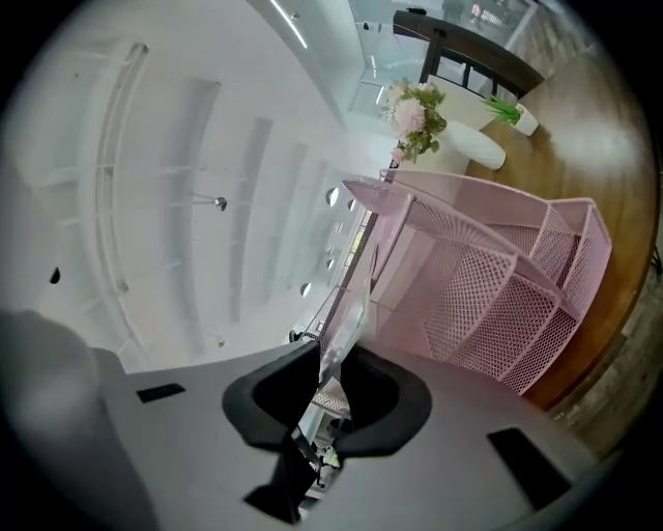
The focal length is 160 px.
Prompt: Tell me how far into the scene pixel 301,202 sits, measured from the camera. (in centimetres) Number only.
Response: 437.2

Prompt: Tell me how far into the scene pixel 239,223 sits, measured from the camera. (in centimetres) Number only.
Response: 297.7

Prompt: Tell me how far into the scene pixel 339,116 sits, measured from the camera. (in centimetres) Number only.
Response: 198.3

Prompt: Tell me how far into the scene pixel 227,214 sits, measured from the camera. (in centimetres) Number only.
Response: 260.1

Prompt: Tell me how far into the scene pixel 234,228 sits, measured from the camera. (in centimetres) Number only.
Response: 290.3

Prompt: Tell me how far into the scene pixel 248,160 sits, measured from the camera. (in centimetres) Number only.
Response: 242.8

